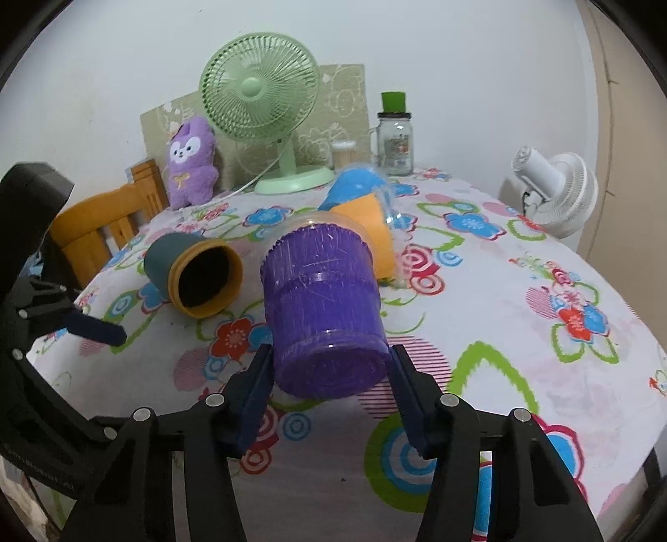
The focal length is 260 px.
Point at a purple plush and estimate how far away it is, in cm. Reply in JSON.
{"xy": [192, 160], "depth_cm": 46.8}
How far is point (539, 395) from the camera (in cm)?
10.4
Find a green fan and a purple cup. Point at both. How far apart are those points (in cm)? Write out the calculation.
Green fan: at (263, 108), depth ≈ 34.0 cm
Purple cup: at (323, 309), depth ≈ 10.3 cm
Difference across the image ≈ 32.1 cm
Depth difference = 34.0 - 10.3 = 23.7 cm
Total distance = √(difference across the image² + depth difference²) = √(32.1² + 23.7²) = 39.9 cm
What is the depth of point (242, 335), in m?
0.176
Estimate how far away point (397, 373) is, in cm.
9.5
